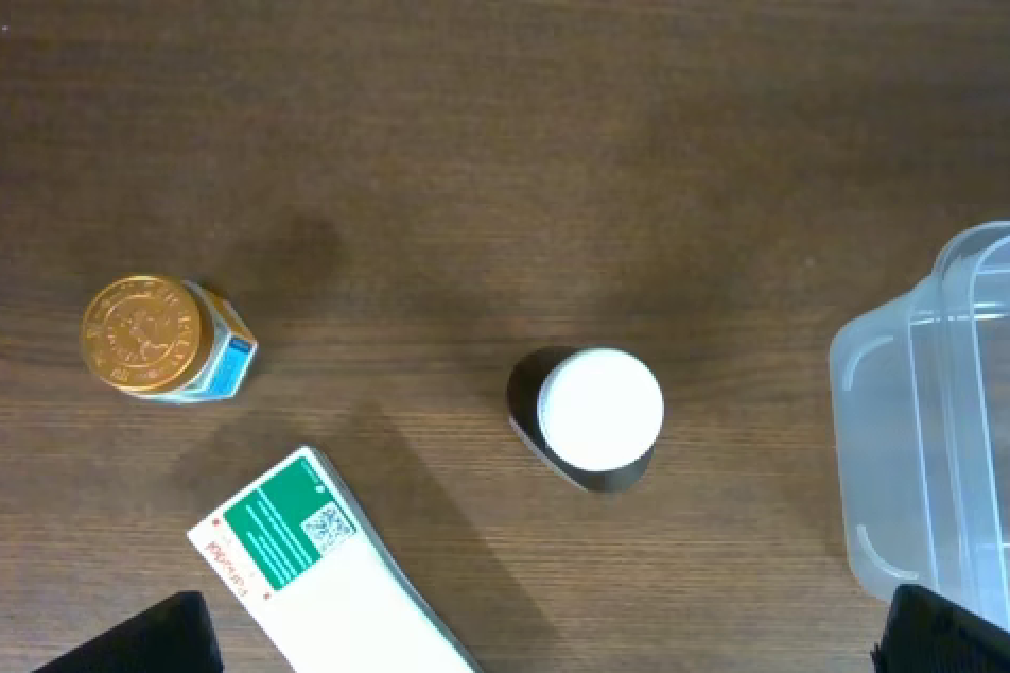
[request] i wonder if the gold-lidded jar is wider than 2.5 cm
[reply] Yes.
